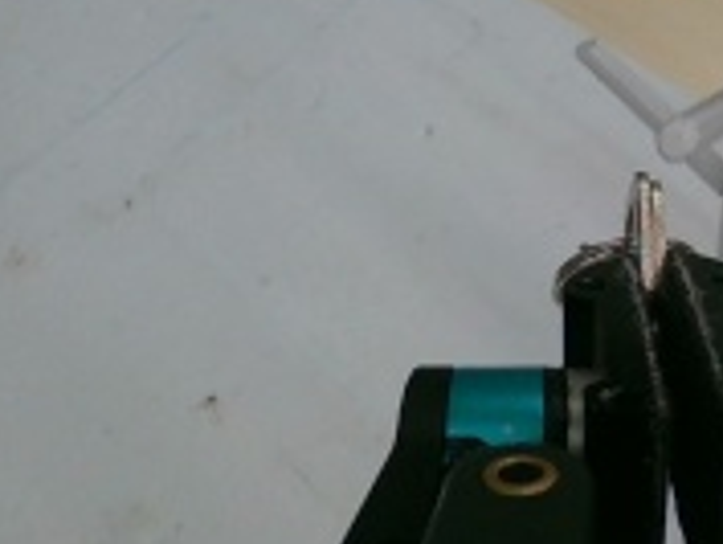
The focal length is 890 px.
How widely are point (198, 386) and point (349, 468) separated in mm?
77

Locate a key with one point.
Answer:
(643, 214)

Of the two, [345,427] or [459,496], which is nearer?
[459,496]

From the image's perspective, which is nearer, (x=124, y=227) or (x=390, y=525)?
(x=390, y=525)

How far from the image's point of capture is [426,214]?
40.2cm

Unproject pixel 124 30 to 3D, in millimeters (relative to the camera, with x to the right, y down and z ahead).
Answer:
(-121, -127, 510)

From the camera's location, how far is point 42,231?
0.457m

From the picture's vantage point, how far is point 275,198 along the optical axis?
0.429m

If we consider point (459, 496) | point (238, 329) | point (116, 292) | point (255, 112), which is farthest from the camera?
point (255, 112)

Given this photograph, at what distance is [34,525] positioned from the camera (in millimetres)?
383

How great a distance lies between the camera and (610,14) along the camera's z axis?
0.435 m

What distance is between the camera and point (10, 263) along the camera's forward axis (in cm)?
45.2

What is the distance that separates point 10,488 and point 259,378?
107 millimetres

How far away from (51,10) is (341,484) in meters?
0.326

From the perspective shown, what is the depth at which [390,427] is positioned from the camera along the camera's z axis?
0.359m

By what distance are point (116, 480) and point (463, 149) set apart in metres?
0.203

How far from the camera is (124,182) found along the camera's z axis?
18.05 inches

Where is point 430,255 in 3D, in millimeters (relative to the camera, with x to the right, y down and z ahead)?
(31, -7, 392)
